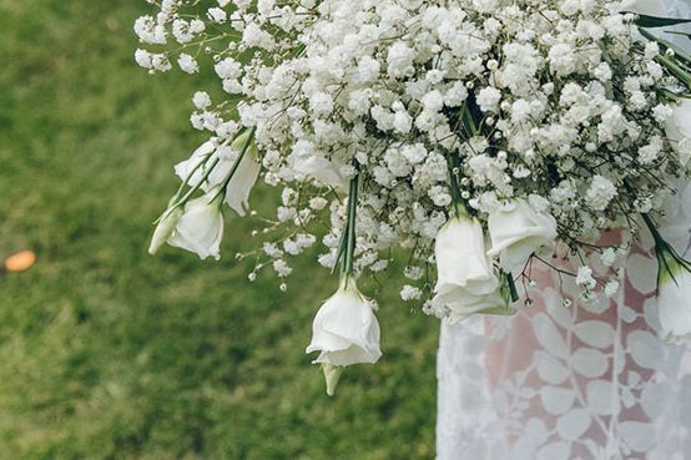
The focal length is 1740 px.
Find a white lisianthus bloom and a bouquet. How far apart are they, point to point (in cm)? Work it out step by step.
White lisianthus bloom: pixel (344, 332), depth ≈ 85.6 cm
Bouquet: pixel (459, 110), depth ≈ 88.7 cm
Offset across the image ≈ 12.2 cm
Depth offset = 88.7 - 85.6 = 3.1 cm
Straight-line distance = √(offset across the image² + depth offset²) = √(12.2² + 3.1²) = 12.6 cm
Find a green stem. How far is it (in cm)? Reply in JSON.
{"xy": [351, 227], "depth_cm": 87.2}
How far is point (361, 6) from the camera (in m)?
0.879
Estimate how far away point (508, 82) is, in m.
0.846
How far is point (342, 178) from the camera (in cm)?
89.7
